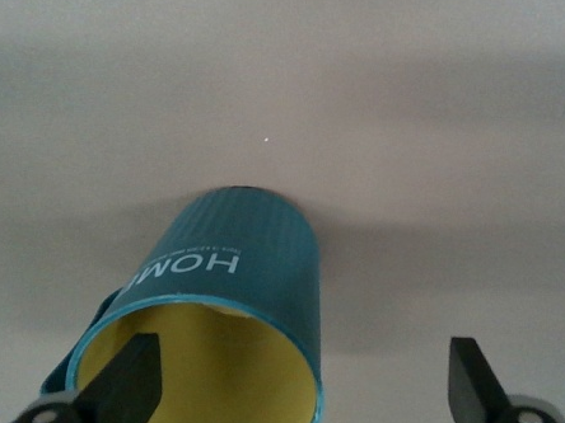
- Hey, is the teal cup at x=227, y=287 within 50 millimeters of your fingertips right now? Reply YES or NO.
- YES
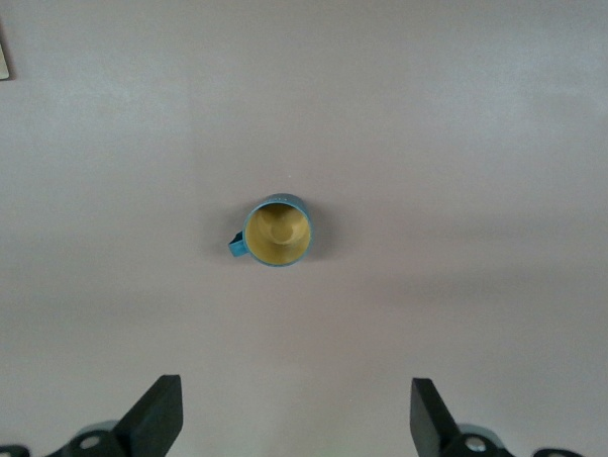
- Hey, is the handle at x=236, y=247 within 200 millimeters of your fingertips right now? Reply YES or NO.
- NO
